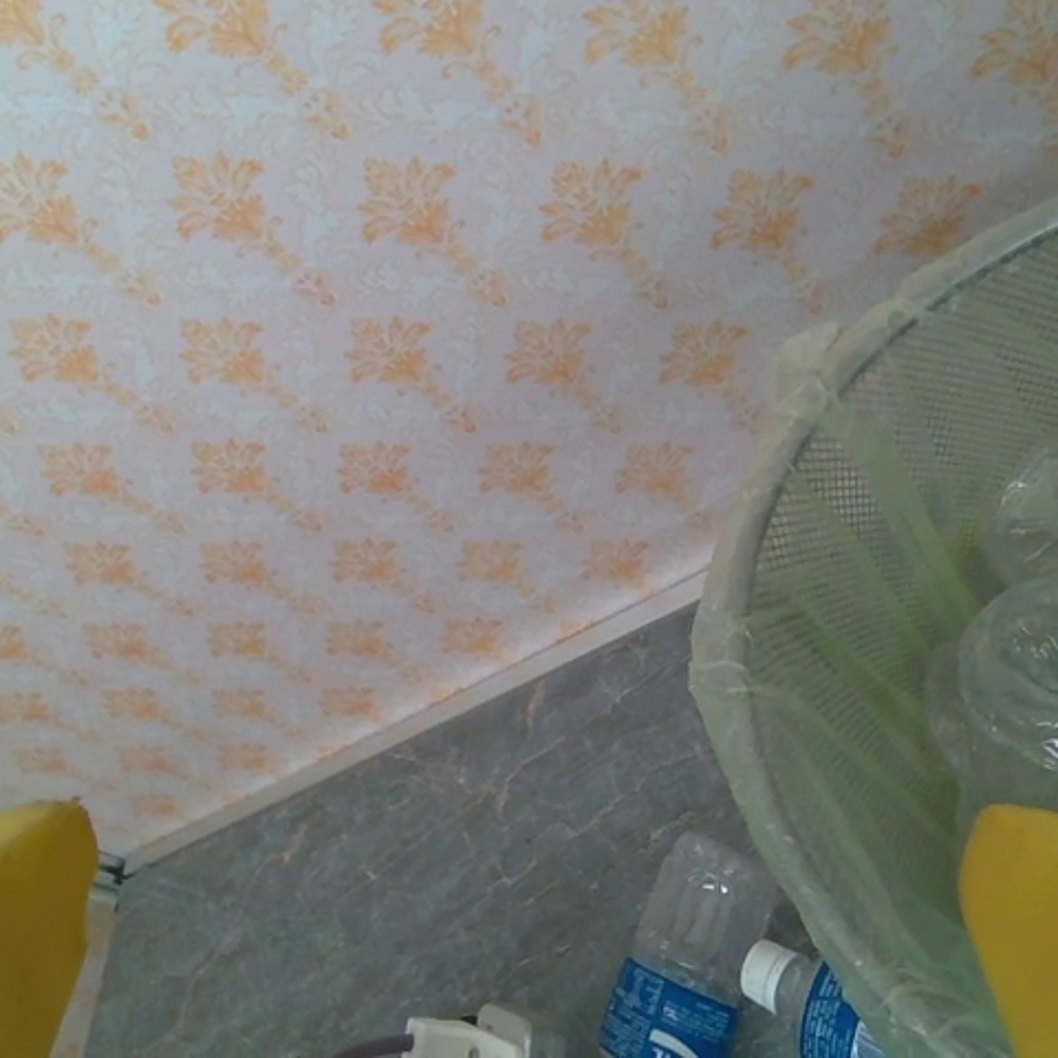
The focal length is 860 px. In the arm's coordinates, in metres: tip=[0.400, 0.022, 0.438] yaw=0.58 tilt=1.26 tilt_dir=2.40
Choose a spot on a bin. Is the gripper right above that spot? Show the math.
Bin: pixel (724, 662)
Going straight down, the gripper lands at: (944, 1047)
Gap right in the picture ≈ -0.030 m
Gap up in the picture ≈ 0.101 m
Picture right, in the arm's axes = (cos(yaw), sin(yaw)) = (cos(0.58), sin(0.58)) = (0.836, 0.548)
Picture up, in the arm's axes = (-sin(yaw), cos(yaw)) = (-0.548, 0.836)
Move = gap right × picture right + gap up × picture up = -0.030 × (0.836, 0.548) + 0.101 × (-0.548, 0.836) = (-0.080, 0.068) m
Goal = tip + move = (0.400, 0.022) + (-0.080, 0.068) = (0.320, 0.090) m
Distance to move = √((-0.080)² + 0.068²) = 0.105 m
Lined up (within 0.02 m)? 0.105 ≥ 0.02, so no
